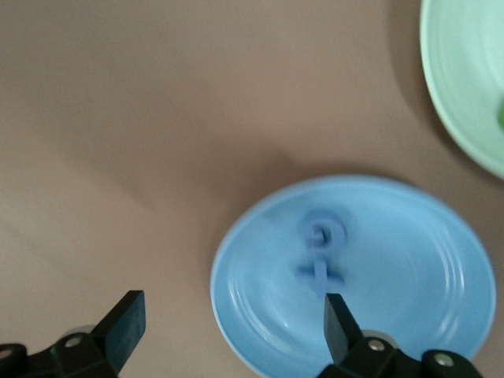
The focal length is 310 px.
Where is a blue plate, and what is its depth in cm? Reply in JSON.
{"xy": [412, 265], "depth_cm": 22.0}
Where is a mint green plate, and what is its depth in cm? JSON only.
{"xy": [461, 31], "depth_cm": 16.6}
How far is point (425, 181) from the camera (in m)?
0.205
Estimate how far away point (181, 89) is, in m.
0.208
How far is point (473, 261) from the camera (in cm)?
19.6
